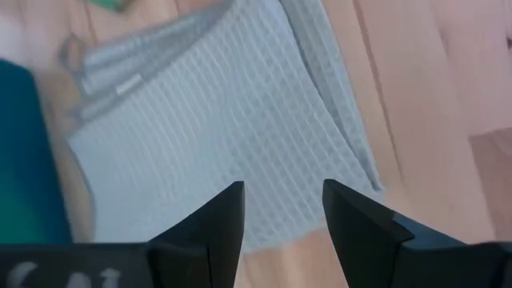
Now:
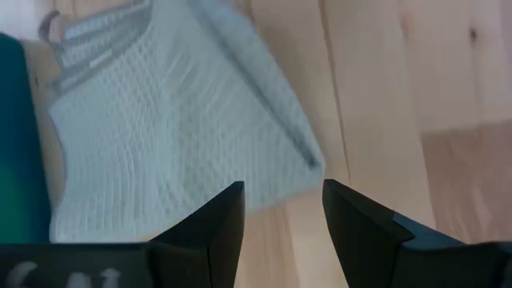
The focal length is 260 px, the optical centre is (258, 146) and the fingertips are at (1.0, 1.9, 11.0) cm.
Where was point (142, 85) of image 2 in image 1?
[177, 110]
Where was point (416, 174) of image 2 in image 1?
[468, 178]
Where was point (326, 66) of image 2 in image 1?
[370, 78]
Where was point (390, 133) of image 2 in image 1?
[438, 138]
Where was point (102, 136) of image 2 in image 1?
[134, 163]
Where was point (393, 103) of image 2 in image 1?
[438, 109]
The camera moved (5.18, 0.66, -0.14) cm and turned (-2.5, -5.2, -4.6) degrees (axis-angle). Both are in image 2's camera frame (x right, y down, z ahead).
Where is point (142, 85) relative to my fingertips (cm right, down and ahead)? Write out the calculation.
Match in image 1: (177, 110)
Lens distortion: small
Corrected for the turn = (177, 110) rotated by (2.5, 5.2, 4.6) degrees = (205, 94)
Disparity in x = 205 - 142 = 63 px
Pixels from centre = 205 - 258 = -53 px
Depth = (focal length * move right - pixels from centre * move ahead) / disparity = (260 * 5.18 - (-53) * (-0.14)) / 63 = (1346.8 - 7.42) / 63 = 1339.38 / 63 = 21.3 cm
Right of the camera = (x - centre x) * depth / focal length = (142 - 258) * 21.3 / 260 = -9.5 cm
Down from the camera = (y - centre y) * depth / focal length = (85 - 146) * 21.3 / 260 = -5.0 cm
Offset = (right, down, depth) - fingertips = (-9.5, -5.0, 21.3) - (1.0, 1.9, 11.0) = (-10.5, -6.9, 10.3) cm
Would closing now pinch that exact spot? no
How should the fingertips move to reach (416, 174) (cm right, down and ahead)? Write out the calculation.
Match in image 1: (468, 178)
Lens distortion: small
Corrected for the turn = (468, 178) rotated by (2.5, 5.2, 4.6) degrees = (506, 188)
Disparity in x = 506 - 416 = 90 px
Pixels from centre = 506 - 258 = 248 px
Depth = (focal length * move right - pixels from centre * move ahead) / disparity = (260 * 5.18 - 248 * (-0.14)) / 90 = (1346.8 - (-34.72)) / 90 = 1381.52 / 90 = 15.4 cm
Right of the camera = (x - centre x) * depth / focal length = (416 - 258) * 15.4 / 260 = 9.4 cm
Down from the camera = (y - centre y) * depth / focal length = (174 - 146) * 15.4 / 260 = 1.7 cm
Offset = (right, down, depth) - fingertips = (9.4, 1.7, 15.4) - (1.0, 1.9, 11.0) = (8.4, -0.2, 4.4) cm
Would closing now pinch that exact spot? no
